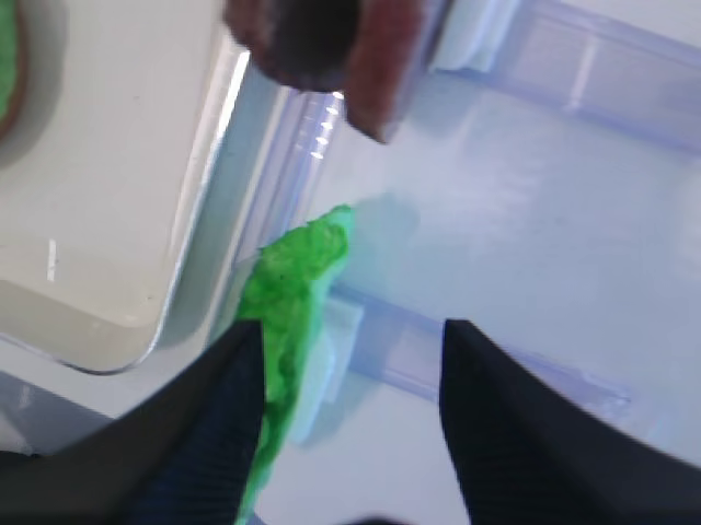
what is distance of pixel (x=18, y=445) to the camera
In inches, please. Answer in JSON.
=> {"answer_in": 21.6}
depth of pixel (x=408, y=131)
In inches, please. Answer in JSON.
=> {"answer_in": 8.2}
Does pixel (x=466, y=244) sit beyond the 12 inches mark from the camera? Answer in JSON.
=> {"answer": false}
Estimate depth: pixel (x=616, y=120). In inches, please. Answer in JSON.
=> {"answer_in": 7.6}
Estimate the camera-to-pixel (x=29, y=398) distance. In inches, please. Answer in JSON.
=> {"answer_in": 21.1}
